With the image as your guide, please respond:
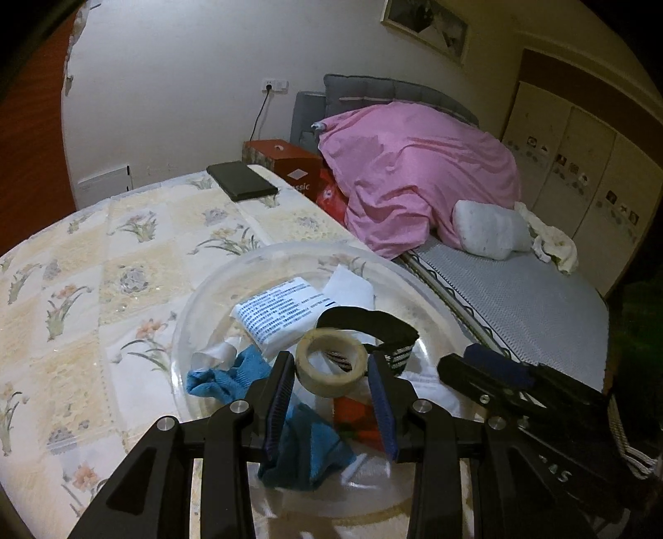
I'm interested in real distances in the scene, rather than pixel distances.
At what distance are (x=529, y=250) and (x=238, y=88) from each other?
206.5cm

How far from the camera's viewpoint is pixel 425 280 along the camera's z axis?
3.099 ft

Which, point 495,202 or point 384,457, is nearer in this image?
point 384,457

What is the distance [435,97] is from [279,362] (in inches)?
89.68

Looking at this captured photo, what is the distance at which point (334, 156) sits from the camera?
1.216 m

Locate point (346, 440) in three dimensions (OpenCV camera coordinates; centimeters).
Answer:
(0.8, 9.0, 13.9)

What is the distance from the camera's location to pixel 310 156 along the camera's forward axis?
1.237 metres

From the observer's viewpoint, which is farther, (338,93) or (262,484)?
(338,93)

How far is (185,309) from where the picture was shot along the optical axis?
197 mm

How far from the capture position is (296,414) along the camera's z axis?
123 mm

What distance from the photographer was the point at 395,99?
1376 mm

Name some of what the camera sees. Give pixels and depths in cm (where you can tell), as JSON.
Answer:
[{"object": "blue cloth", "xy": [224, 377], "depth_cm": 13.1}, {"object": "floral tablecloth", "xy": [83, 290]}, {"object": "clear plastic bowl", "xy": [195, 299]}, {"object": "white pillow", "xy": [489, 230], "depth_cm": 98.6}, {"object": "printed white packet", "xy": [282, 315], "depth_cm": 19.2}, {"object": "pink duvet", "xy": [414, 174], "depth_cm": 87.3}]

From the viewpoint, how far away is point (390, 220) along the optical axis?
3.142 ft

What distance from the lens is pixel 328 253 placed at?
0.294 m

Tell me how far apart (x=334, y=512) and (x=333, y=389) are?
71 mm

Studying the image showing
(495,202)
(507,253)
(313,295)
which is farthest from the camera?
(495,202)

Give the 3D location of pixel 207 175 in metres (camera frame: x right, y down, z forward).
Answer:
(-0.230, -0.214, 0.393)

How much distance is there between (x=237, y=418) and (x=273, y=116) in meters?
1.799
